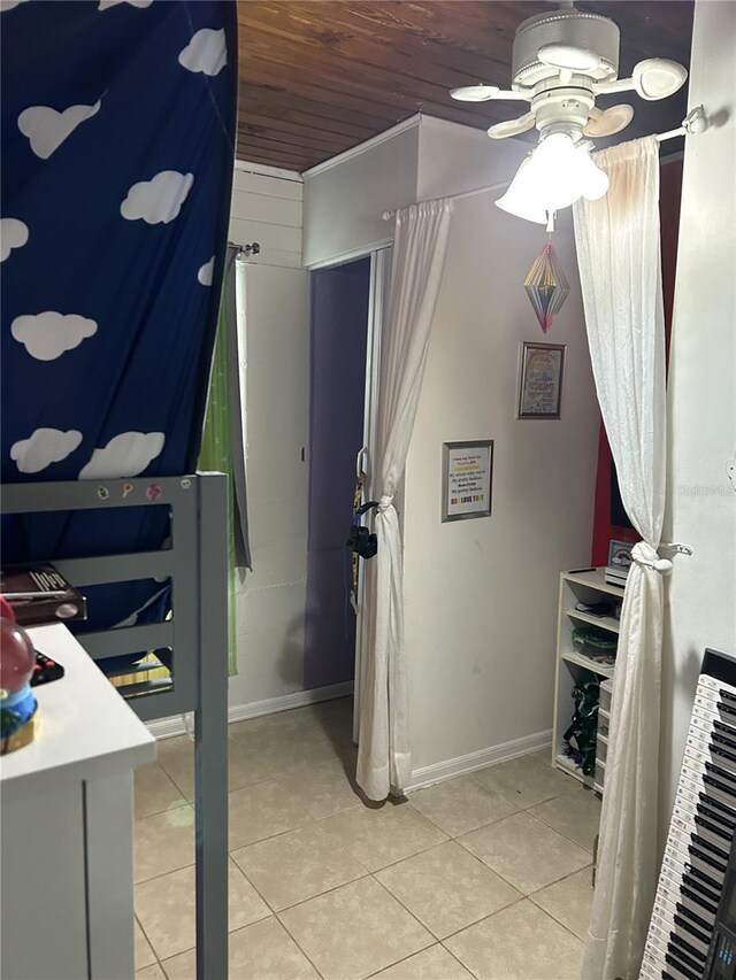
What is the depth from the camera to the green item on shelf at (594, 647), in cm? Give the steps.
Opposite edges: (571, 634), (616, 653)
Physical size across the line of sight ~ 20.3 cm
Apparent size = sqrt((616 - 571)**2 + (653 - 634)**2) = 49 px
Focal length ~ 730 px
Distance = focal length * physical size / apparent size = 730 * 20.3 / 49 = 302.4 cm
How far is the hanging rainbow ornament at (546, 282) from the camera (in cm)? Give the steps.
Opposite edges: (550, 241), (544, 333)
Physical size across the line of sight ~ 27.6 cm
Apparent size = sqrt((550 - 544)**2 + (333 - 241)**2) = 92 px
Distance = focal length * physical size / apparent size = 730 * 27.6 / 92 = 219.0 cm
